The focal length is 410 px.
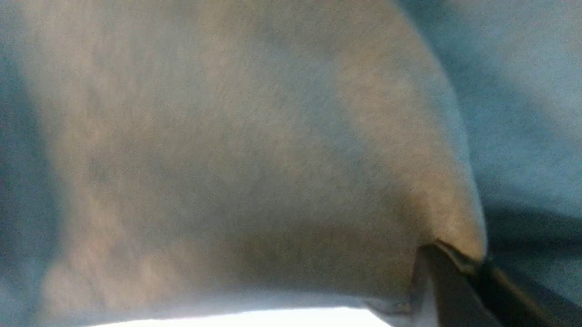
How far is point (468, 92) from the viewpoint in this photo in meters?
0.111
